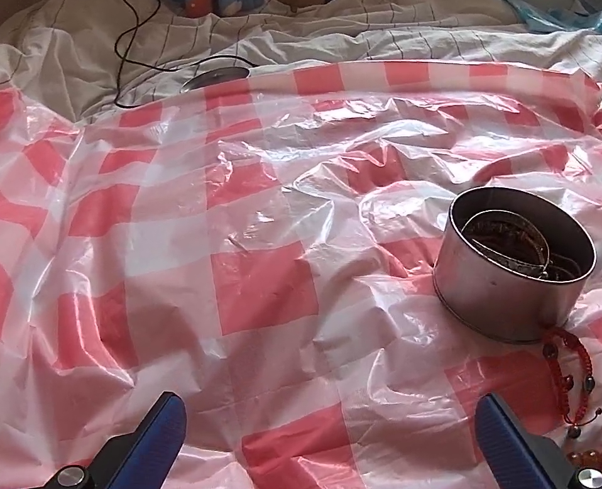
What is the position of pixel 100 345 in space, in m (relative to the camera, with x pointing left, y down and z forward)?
(0.120, 0.056, 0.203)

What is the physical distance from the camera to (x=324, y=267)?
226mm

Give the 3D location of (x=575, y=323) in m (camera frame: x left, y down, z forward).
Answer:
(-0.174, 0.045, 0.198)

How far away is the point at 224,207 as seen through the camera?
0.27m

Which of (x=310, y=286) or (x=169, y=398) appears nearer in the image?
(x=169, y=398)

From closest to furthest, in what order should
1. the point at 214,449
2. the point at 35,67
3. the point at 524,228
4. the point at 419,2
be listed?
the point at 214,449, the point at 524,228, the point at 35,67, the point at 419,2

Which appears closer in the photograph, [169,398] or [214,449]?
[169,398]

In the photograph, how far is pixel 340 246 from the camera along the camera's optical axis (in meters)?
0.24

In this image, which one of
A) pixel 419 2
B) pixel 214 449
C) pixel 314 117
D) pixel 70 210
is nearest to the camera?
pixel 214 449

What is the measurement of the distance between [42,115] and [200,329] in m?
0.41

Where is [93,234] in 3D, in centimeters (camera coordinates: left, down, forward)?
(15.3, -1.1, 25.8)

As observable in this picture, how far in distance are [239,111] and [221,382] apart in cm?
32.2

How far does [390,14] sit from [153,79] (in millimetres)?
486

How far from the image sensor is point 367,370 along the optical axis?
0.19 m

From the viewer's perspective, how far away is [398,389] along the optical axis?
175 millimetres

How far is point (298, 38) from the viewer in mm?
641

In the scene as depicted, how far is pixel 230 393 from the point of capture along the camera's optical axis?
18.5 cm

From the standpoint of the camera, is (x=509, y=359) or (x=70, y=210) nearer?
(x=509, y=359)

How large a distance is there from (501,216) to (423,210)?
0.202ft

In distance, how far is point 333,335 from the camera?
0.20 m

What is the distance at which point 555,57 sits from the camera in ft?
1.90

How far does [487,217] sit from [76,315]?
27.9 cm

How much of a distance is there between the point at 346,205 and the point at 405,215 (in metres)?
0.04
